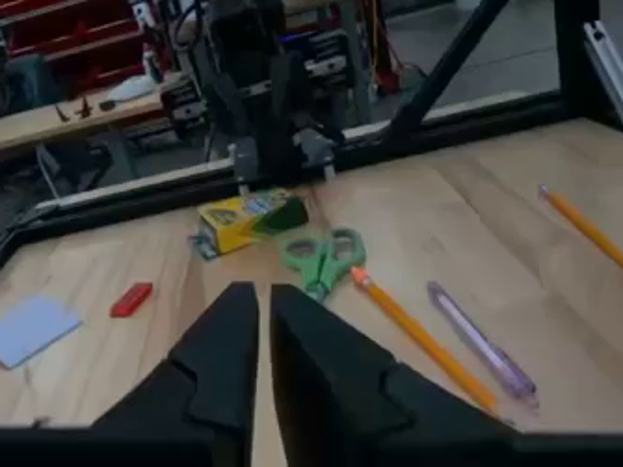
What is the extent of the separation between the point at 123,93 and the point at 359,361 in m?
2.66

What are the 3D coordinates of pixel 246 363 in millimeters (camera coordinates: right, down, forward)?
(-8, 16, 74)

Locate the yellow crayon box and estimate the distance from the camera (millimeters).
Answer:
(250, 220), 618 millimeters

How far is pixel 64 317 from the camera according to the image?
54.9cm

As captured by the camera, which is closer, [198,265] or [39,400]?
[39,400]

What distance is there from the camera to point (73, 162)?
3.27 metres

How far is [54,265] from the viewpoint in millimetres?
679

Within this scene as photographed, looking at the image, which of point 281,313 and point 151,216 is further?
point 151,216

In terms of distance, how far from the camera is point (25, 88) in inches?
124.82

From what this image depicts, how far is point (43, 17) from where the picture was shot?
12.841ft

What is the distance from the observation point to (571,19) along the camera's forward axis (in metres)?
0.72

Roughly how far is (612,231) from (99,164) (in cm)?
324.7

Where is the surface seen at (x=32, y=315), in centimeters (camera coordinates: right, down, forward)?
(-27.8, 8.2, 56.8)

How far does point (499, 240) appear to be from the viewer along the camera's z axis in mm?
527

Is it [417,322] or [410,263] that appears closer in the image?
[417,322]

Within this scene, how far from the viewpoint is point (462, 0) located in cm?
511.1

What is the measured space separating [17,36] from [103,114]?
7.723ft

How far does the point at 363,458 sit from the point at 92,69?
4289 millimetres
